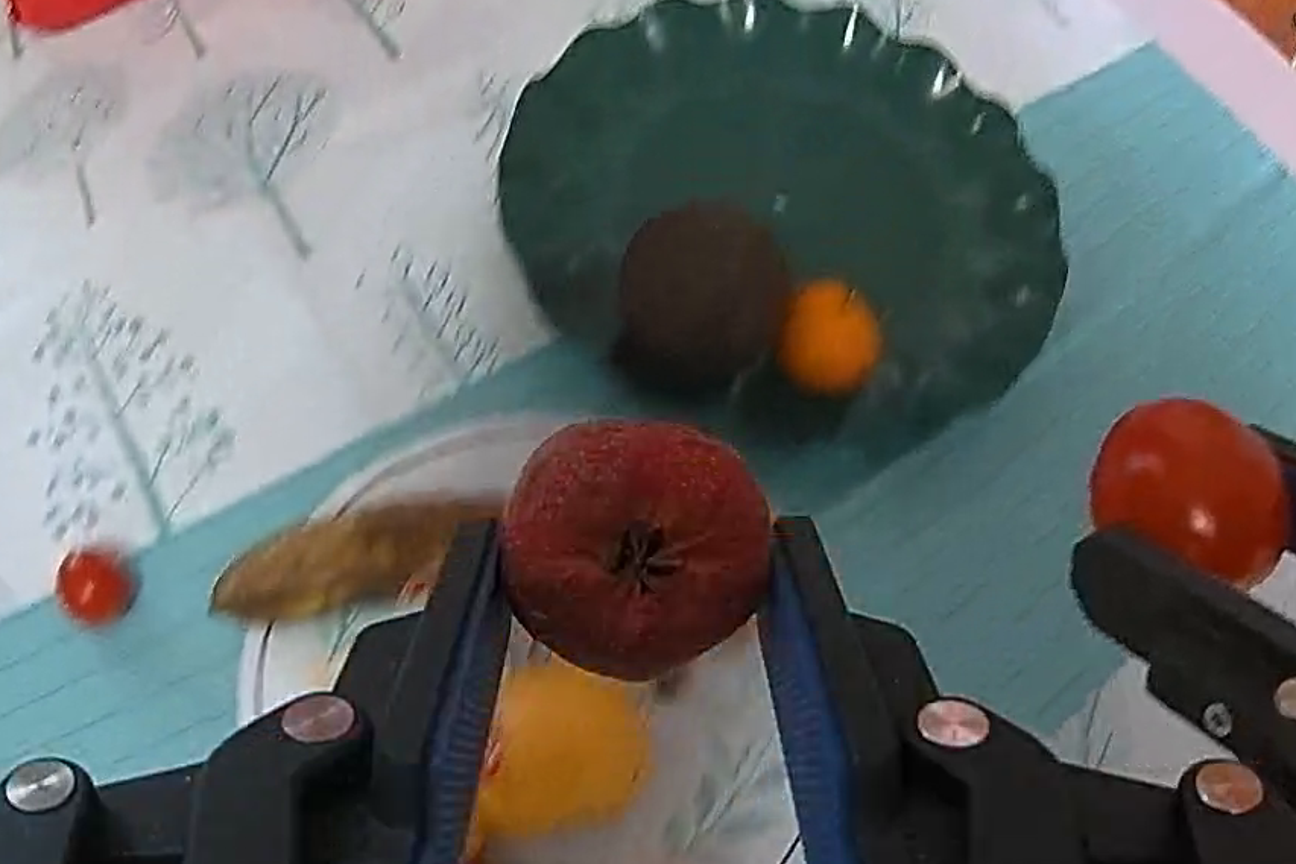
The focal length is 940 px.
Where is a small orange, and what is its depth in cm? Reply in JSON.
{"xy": [831, 334], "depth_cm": 32.8}
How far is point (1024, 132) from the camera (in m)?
0.442
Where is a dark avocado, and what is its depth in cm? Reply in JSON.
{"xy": [702, 293], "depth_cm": 31.0}
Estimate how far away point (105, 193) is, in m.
0.392
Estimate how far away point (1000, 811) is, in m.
0.065
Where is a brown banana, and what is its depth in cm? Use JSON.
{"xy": [353, 574], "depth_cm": 27.8}
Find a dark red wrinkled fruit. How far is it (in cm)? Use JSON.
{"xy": [637, 551], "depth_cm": 10.4}
